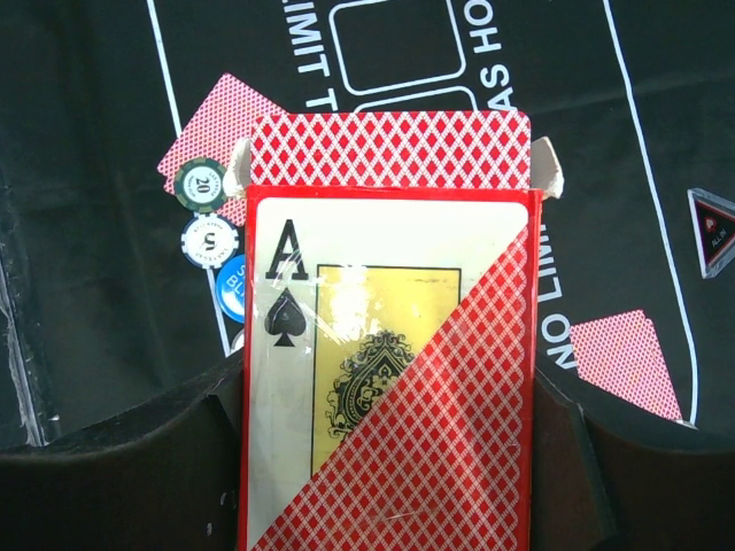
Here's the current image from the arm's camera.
The z-distance from the camera to the spot at [586, 258] is 14.7 inches.
Ranking the spot at [306, 387] and the spot at [548, 289] by depth, the farther comes out as the spot at [548, 289].
Of the spot at [601, 216] and the spot at [385, 510], the one in front from the camera's view is the spot at [385, 510].
Relative to the camera, the spot at [114, 178] sits at a depth of 14.3 inches.
Looking through the camera, the spot at [303, 450] is about 4.2 inches away.
